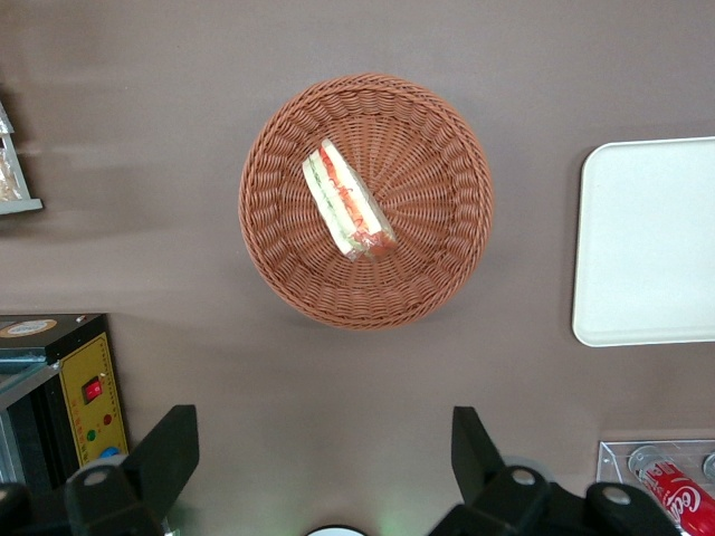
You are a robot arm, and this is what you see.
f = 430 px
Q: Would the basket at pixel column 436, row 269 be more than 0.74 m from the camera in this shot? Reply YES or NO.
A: NO
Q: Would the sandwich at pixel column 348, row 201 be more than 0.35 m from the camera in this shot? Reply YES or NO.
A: YES
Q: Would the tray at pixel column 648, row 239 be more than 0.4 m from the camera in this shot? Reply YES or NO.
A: YES
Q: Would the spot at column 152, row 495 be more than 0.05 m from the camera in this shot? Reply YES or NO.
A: YES
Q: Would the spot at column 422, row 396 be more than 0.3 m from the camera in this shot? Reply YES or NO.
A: YES
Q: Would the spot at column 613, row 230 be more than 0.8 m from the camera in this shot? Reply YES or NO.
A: NO
